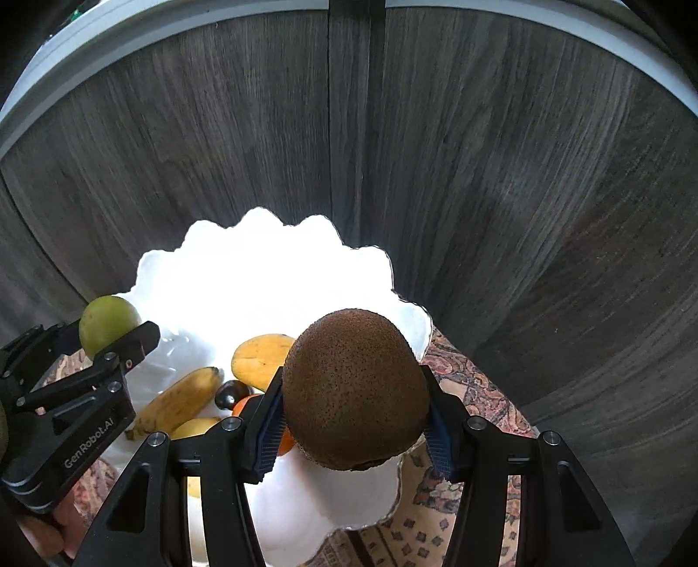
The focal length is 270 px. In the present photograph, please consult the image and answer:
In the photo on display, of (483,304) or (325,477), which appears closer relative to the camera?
(325,477)

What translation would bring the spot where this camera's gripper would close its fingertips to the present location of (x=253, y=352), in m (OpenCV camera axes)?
(-0.075, 0.003, 0.060)

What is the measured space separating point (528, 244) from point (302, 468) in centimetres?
23.7

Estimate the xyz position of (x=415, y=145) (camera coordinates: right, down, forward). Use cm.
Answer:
(6.1, -15.2, 23.0)

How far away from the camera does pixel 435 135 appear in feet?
0.657

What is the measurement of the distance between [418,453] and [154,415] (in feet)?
0.699

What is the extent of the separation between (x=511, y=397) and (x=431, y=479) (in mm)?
137

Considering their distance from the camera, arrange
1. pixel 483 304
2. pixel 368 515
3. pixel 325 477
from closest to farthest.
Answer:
pixel 368 515 → pixel 325 477 → pixel 483 304

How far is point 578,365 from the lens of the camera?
15.5cm

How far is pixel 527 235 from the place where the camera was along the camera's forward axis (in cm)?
16.6

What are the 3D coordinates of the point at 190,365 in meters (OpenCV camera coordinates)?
(-0.145, 0.059, 0.206)

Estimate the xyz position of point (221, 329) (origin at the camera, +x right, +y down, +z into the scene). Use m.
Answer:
(-0.119, 0.027, 0.224)

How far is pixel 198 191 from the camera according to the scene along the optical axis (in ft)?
0.828

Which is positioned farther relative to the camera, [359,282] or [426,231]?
[426,231]

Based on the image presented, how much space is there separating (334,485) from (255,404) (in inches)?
4.27

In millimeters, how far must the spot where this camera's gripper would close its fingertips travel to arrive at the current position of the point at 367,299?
87

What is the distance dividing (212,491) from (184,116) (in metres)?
0.293

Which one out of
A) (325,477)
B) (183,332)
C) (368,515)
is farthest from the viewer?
(183,332)

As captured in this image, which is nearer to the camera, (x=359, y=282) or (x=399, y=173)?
(x=359, y=282)

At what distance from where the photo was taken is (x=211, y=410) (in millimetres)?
189

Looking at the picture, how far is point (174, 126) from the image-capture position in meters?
0.181

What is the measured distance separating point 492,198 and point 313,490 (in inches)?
10.02

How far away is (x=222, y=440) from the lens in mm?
65

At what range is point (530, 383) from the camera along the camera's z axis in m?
0.213

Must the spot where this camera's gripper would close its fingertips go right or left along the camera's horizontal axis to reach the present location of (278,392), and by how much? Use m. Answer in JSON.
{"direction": "left", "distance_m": 0.029}

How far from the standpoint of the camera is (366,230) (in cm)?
41.0

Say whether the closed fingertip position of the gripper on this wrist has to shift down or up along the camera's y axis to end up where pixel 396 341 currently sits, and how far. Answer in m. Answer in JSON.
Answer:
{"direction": "up", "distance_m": 0.022}
